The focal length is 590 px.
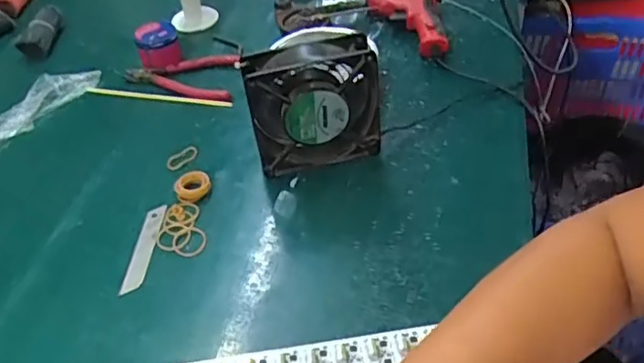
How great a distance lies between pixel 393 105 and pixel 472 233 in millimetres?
186

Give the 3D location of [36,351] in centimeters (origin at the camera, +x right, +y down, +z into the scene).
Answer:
(-22.3, 13.3, 45.8)

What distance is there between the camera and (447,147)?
0.583 m

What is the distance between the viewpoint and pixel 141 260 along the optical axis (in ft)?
1.701

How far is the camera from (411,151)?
0.591 metres

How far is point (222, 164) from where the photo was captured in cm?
60.2

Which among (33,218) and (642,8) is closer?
(33,218)

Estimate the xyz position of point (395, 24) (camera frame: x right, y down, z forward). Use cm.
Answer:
(9.6, -20.6, 76.7)

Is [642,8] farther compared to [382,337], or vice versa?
[642,8]

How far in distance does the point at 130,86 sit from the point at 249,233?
0.974ft

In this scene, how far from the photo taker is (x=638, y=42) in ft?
4.201

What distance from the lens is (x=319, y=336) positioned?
44.7 centimetres

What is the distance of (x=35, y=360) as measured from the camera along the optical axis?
452mm

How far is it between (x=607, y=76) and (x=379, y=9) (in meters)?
0.767

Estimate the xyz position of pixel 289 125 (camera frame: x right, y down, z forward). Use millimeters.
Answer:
(-30, -52, 547)

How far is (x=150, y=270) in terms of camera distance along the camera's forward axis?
0.510 metres

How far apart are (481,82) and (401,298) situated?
28.5 centimetres

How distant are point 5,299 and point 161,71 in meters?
0.332

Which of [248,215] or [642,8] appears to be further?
[642,8]

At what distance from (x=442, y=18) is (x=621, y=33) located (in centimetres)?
71.1

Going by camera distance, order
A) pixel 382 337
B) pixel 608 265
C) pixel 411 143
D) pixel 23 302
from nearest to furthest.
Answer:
pixel 608 265 < pixel 382 337 < pixel 23 302 < pixel 411 143

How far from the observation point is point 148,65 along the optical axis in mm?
736

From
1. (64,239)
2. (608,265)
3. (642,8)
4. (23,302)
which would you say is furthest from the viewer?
(642,8)
